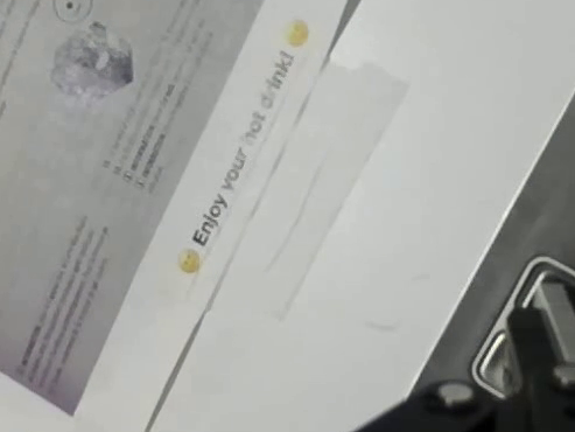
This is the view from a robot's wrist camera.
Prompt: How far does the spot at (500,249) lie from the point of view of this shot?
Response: 175 mm

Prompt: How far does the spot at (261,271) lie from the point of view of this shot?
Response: 200 mm

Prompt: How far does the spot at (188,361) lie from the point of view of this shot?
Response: 209 mm

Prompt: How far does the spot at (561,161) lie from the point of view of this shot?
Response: 169 mm

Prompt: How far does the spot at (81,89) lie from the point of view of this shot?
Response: 218 mm

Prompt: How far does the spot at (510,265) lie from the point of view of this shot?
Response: 174 mm

